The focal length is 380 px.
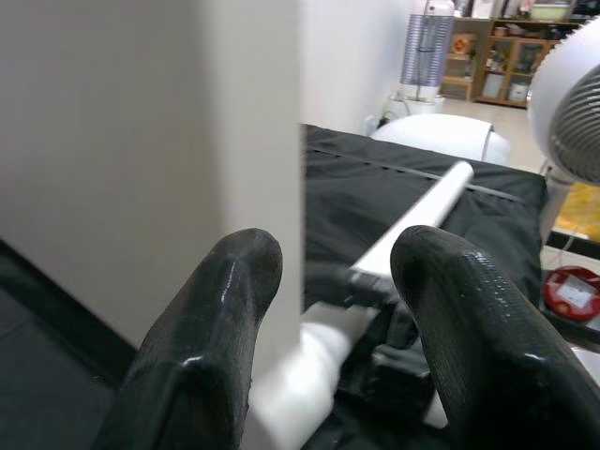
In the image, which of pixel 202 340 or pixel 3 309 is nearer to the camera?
pixel 202 340

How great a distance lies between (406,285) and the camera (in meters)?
0.092

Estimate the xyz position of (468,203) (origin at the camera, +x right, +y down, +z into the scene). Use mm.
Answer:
(221, -26, 505)

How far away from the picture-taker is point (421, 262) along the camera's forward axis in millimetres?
82

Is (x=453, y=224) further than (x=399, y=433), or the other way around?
(x=453, y=224)

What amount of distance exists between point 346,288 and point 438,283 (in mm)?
152

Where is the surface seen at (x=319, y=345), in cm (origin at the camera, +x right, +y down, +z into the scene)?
(0.9, 6.8, 21.0)

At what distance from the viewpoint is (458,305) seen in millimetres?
65

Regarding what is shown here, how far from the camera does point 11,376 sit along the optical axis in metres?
0.234

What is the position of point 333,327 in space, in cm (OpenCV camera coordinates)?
(1.8, 6.2, 22.5)

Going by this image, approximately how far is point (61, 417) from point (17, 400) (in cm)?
3.5

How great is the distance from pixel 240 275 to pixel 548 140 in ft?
1.953

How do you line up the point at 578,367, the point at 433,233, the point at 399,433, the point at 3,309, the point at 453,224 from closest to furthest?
the point at 578,367, the point at 433,233, the point at 399,433, the point at 3,309, the point at 453,224

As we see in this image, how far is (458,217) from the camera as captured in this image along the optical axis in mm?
473

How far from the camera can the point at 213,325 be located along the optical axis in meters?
0.061

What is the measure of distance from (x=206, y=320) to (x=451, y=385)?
0.146ft

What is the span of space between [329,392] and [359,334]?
0.046 metres

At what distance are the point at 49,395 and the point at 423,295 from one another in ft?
0.784

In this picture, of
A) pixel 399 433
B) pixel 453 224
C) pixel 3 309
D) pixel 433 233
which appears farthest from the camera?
pixel 453 224

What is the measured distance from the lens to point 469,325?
6.2cm

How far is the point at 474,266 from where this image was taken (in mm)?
69

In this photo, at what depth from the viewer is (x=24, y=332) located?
26.3 cm

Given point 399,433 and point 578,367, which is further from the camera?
point 399,433
